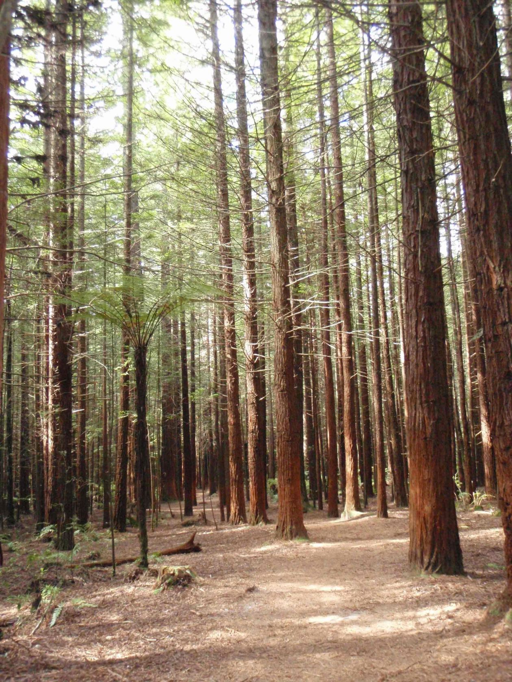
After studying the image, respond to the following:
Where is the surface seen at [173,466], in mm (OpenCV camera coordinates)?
(-4454, 6785, 27266)

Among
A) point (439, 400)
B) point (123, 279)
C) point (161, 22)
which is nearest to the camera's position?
point (161, 22)

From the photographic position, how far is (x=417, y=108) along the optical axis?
613 centimetres

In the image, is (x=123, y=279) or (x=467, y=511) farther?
(x=467, y=511)

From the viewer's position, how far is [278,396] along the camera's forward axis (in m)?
9.47

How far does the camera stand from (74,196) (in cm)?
1059

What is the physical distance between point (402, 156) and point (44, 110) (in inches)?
225

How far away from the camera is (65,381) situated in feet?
34.2

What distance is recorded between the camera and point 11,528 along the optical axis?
18.4 metres

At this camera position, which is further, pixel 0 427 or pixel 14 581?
pixel 0 427

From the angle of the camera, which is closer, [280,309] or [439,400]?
[439,400]

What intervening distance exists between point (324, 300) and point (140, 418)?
887cm

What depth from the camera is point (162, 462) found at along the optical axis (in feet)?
87.9

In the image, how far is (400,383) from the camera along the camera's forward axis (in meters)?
21.4

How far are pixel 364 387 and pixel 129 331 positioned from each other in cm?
1399

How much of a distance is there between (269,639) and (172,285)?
5.03 metres

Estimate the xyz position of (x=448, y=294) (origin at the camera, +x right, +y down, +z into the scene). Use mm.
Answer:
(10689, -2562, 27984)

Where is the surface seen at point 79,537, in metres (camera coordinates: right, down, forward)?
(-4.23, 4.72, 12.10)

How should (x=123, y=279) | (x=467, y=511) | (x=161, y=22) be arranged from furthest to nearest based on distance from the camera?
(x=467, y=511) → (x=123, y=279) → (x=161, y=22)

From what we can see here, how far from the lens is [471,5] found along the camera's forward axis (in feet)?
13.3

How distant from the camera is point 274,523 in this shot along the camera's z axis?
1234 centimetres

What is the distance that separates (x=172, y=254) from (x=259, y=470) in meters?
5.91

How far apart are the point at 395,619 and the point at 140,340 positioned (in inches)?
186
